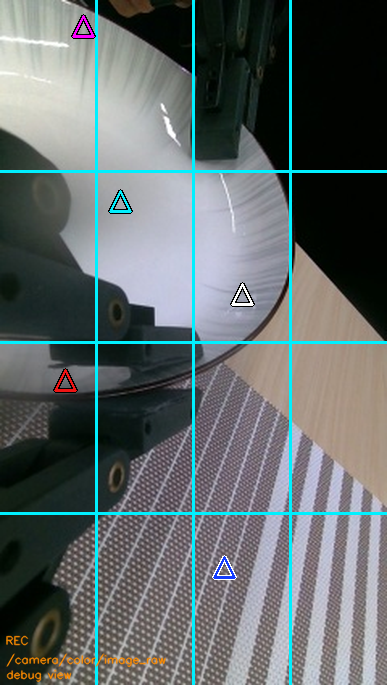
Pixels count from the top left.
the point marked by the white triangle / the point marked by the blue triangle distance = 0.13 m.
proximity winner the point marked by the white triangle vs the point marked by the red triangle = The point marked by the red triangle.
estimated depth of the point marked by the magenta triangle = 0.16 m.
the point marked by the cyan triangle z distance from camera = 0.17 m.
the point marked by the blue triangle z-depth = 0.16 m.
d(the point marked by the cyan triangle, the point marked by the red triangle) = 0.11 m.
